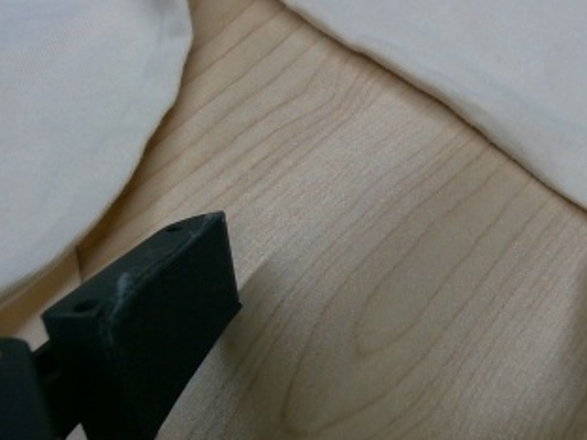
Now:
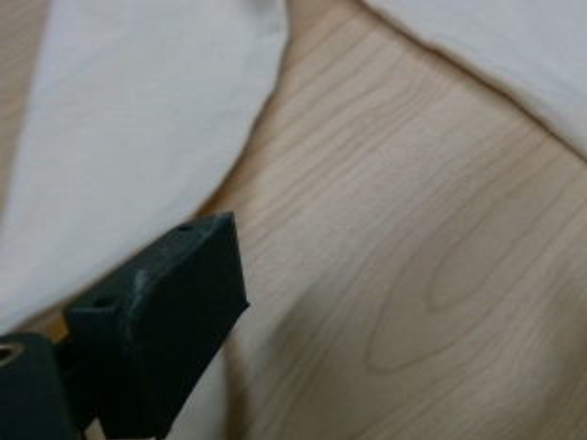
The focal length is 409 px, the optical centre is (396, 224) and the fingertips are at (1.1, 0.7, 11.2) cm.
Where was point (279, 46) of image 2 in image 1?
[183, 51]
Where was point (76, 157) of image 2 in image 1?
out of view
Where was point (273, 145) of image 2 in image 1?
[173, 167]
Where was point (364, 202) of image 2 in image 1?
[280, 229]
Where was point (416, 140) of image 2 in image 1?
[342, 154]
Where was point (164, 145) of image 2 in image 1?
[38, 171]
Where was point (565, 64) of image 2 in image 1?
[504, 67]
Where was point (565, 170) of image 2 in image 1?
[507, 183]
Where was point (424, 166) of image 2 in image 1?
[350, 184]
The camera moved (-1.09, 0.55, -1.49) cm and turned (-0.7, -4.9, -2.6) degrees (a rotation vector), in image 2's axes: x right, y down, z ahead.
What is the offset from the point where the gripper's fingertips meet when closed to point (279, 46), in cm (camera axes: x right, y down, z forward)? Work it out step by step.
In image 1: (183, 51)
Lens distortion: small
With the camera's turn undone = (183, 51) rotated by (0.7, 4.9, 2.6) degrees = (232, 43)
Disparity in x = 232 - 279 = -47 px
Pixels from centre = 232 - 396 = -164 px
Depth = (focal length × move right - pixels from centre × move ahead) / disparity = (409 × (-1.09) - (-164) × (-1.49)) / (-47) = (-445.81 - 244.36) / (-47) = -690.17 / (-47) = 14.7 cm
Right of the camera = (x - centre x) × depth / focal length = (279 - 396) × 14.7 / 409 = -4.2 cm
Down from the camera = (y - centre y) × depth / focal length = (46 - 224) × 14.7 / 409 = -6.4 cm
Offset = (right, down, depth) - fingertips = (-4.2, -6.4, 14.7) - (1.1, 0.7, 11.2) = (-5.3, -7.1, 3.5) cm
Between the fingers? no
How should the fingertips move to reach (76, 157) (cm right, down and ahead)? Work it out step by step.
In image 1: out of view, so can't triangulate
Depth ≈ 13.2 cm
Right of the camera ≈ -10.5 cm
Down from the camera ≈ -2.2 cm
Offset = (right, down, depth) - fingertips = (-10.5, -2.2, 13.2) - (1.1, 0.7, 11.2) = (-11.6, -2.9, 2.0) cm
Between the fingers? no
